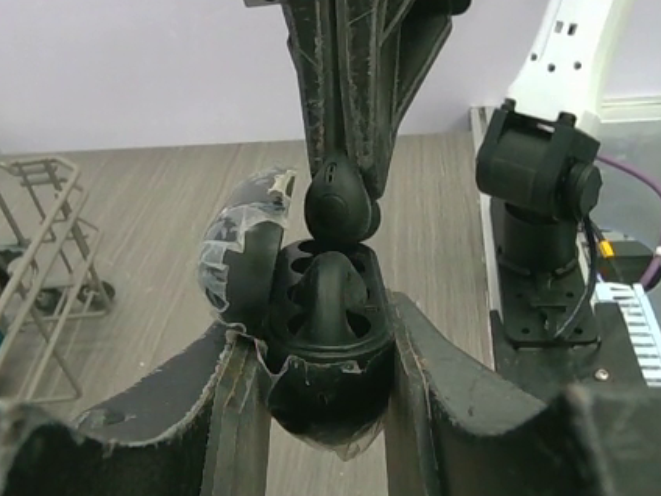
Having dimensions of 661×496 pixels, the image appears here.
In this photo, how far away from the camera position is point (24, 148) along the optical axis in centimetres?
91.4

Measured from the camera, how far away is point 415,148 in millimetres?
735

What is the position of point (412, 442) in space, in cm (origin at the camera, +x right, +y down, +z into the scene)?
(1.1, 2.6, 8.2)

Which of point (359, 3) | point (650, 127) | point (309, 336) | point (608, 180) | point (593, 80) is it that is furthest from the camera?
point (650, 127)

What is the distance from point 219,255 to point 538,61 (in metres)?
0.409

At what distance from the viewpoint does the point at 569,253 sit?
511 millimetres

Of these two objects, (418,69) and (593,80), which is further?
(593,80)

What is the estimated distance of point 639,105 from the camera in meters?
0.734

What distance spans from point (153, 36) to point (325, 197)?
2.336 feet

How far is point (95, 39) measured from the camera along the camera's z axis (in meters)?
0.784

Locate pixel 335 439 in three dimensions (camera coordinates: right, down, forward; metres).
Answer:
(0.001, 0.033, 0.106)

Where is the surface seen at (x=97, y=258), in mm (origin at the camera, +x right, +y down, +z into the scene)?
(-243, 10, 641)

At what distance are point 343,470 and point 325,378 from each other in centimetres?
34.1

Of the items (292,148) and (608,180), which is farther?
(292,148)

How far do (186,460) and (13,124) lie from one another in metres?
0.964

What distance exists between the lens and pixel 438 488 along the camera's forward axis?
0.066 meters

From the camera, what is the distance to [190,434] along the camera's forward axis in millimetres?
66

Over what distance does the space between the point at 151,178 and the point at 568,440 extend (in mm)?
765

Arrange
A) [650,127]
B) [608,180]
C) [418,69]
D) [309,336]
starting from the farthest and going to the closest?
1. [650,127]
2. [608,180]
3. [418,69]
4. [309,336]

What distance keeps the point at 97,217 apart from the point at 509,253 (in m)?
0.457

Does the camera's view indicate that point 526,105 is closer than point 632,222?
Yes

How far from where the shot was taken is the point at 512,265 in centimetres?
52.7

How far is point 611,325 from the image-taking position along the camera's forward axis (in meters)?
0.479
